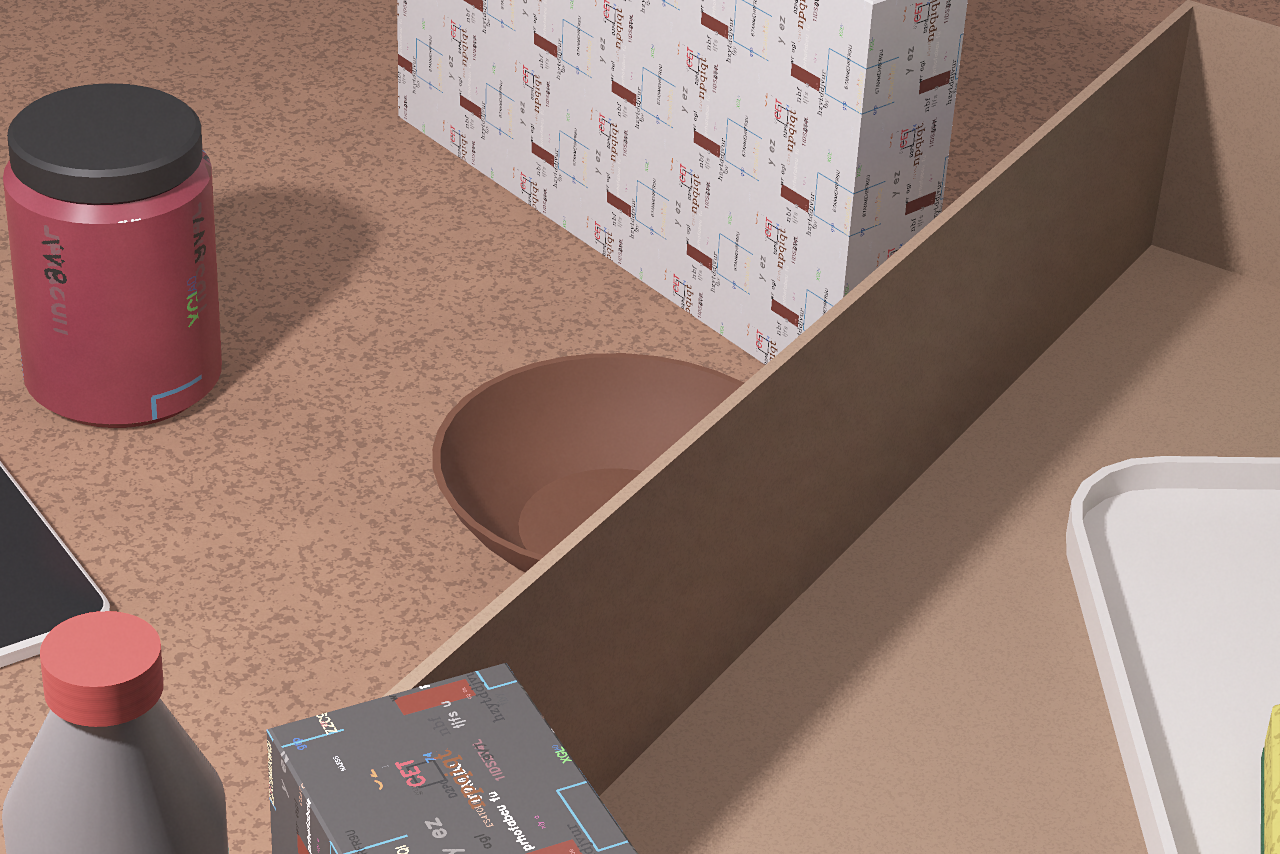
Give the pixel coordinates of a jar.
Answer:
(113,254)

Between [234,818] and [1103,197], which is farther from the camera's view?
[1103,197]

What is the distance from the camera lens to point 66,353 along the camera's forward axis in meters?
1.05

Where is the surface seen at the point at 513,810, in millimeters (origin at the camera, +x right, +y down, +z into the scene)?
(-28, 84, 600)

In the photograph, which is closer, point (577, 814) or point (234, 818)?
point (577, 814)

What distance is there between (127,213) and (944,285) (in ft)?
1.00

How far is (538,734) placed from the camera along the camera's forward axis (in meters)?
0.62

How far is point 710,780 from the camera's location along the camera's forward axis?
91.5cm

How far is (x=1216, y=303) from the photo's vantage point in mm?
1180

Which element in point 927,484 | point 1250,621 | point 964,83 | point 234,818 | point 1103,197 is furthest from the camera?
point 964,83

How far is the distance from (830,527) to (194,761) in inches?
13.70

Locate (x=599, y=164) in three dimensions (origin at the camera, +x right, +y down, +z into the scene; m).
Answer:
(-0.017, -0.113, 1.174)

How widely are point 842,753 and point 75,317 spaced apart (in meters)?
0.34

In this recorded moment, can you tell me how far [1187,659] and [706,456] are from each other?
208 mm

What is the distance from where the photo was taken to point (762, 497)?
3.073ft

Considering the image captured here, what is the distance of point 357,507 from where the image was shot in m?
1.04

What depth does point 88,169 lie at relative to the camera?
1.01 meters

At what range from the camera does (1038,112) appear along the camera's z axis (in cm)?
132.4
